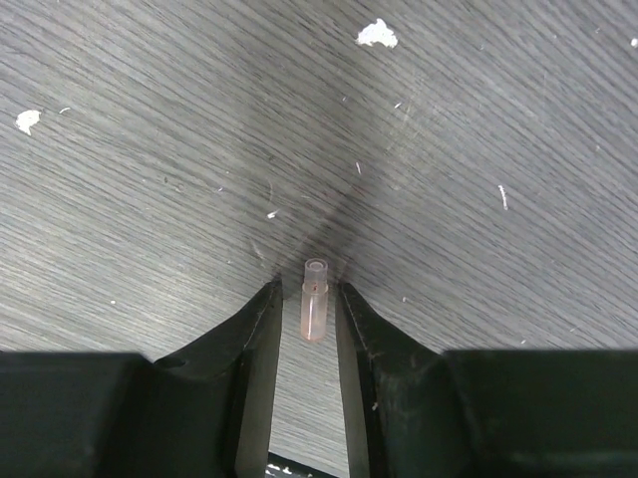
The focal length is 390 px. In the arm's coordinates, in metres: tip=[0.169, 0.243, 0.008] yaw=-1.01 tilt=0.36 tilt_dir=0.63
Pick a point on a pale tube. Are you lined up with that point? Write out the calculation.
Pale tube: pixel (315, 279)
Going straight down, the gripper lands at: (308, 290)
Gap right in the picture ≈ 0.003 m
Gap up in the picture ≈ 0.007 m
Picture right, in the arm's axes = (cos(yaw), sin(yaw)) = (cos(-1.01), sin(-1.01)) = (0.532, -0.847)
Picture up, in the arm's axes = (-sin(yaw), cos(yaw)) = (0.847, 0.532)
Move = gap right * picture right + gap up * picture up = 0.003 * (0.532, -0.847) + 0.007 * (0.847, 0.532) = (0.008, 0.001) m
New position = tip + move = (0.169, 0.243) + (0.008, 0.001) = (0.177, 0.244) m
Distance to move = sqrt(0.008^2 + 0.001^2) = 0.008 m
Lined up (within 0.02 m)? 0.008 < 0.02, so yes
